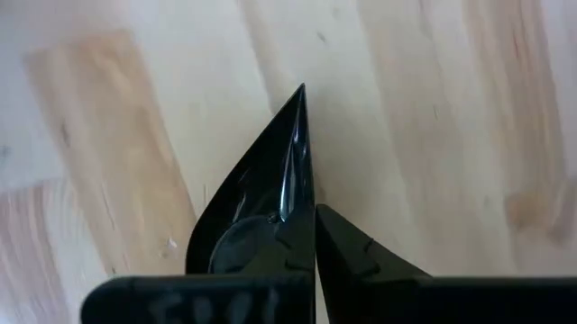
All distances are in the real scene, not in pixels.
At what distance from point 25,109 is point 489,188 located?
217mm

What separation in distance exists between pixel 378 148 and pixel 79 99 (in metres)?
0.13

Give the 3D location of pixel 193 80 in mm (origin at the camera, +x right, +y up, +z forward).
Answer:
(-42, 36, 125)

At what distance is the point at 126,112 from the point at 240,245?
7.4 centimetres

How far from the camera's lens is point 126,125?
12.3 centimetres

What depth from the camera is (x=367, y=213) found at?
143 mm

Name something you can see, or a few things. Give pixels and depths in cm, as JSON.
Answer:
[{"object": "glossy black leaf-shaped plate", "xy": [257, 207], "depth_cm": 11.6}]

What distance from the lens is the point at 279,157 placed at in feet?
0.38

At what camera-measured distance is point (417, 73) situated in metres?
0.14

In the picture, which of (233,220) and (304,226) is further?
(233,220)

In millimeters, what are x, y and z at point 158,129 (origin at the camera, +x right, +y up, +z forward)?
(-57, 16, 126)

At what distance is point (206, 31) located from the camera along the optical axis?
123 mm

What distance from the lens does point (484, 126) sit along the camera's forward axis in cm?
14.8

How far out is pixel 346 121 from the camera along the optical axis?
5.33 inches

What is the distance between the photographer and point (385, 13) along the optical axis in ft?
0.45

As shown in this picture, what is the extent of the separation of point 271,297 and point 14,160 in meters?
0.14

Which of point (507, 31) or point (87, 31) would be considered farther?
point (507, 31)
